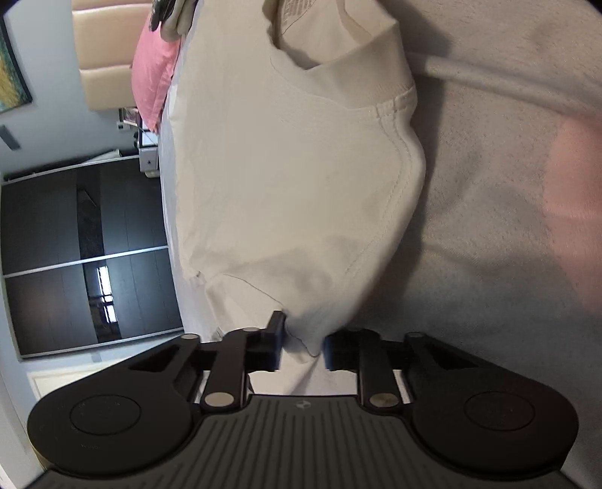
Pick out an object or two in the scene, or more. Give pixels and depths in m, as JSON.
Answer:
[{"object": "pink pillow", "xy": [154, 75], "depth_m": 0.778}]

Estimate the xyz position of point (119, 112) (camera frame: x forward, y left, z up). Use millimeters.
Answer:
(1572, 1373, 1038)

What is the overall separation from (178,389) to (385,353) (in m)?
0.065

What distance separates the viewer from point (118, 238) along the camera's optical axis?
2091 mm

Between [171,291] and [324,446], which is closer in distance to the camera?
[324,446]

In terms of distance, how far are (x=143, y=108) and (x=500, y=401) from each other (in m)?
1.442

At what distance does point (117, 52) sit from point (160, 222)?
158.6 centimetres

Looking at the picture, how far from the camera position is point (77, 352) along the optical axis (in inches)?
70.72

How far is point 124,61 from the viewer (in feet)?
3.338

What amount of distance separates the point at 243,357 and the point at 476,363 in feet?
0.241

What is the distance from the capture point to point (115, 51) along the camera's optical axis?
3.000ft

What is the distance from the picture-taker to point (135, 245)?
216.3cm

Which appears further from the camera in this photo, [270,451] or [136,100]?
[136,100]

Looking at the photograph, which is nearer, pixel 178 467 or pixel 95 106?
pixel 178 467

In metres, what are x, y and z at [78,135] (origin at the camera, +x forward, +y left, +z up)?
(1.615, 1.862, 0.967)

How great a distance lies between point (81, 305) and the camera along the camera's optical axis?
6.172 feet

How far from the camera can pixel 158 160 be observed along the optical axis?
1.812 meters

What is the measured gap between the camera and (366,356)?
0.082 meters
